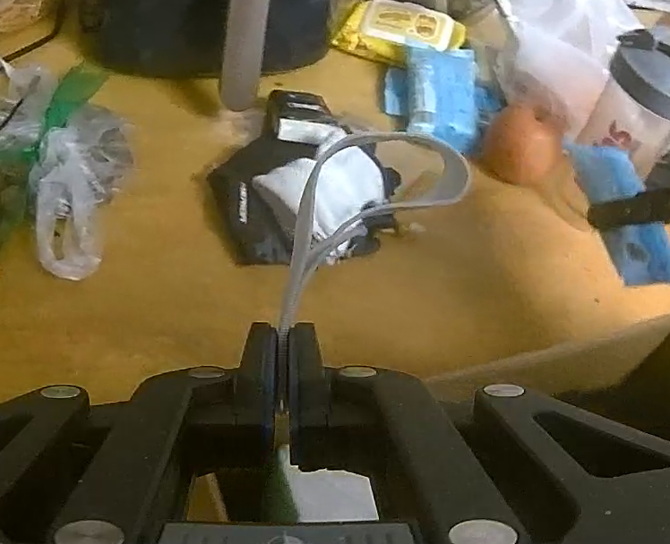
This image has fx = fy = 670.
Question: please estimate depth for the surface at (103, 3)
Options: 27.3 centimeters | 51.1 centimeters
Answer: 51.1 centimeters

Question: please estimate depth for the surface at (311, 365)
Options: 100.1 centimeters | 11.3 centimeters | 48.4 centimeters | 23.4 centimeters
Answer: 11.3 centimeters

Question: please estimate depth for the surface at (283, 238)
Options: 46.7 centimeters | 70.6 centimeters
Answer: 46.7 centimeters

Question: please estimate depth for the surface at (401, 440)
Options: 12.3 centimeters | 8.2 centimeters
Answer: 8.2 centimeters

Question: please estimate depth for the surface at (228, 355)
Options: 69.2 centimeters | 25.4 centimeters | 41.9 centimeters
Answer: 41.9 centimeters

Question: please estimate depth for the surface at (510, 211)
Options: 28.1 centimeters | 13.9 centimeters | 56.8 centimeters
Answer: 56.8 centimeters

